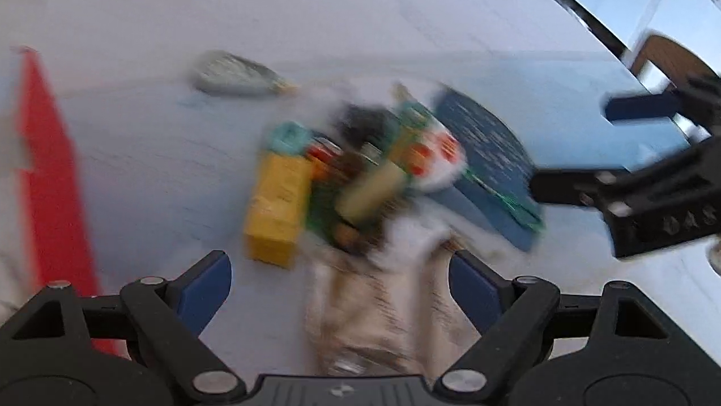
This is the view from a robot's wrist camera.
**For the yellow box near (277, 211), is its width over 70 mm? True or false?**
false

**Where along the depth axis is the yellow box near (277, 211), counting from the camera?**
262 mm

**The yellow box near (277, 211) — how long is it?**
74 mm

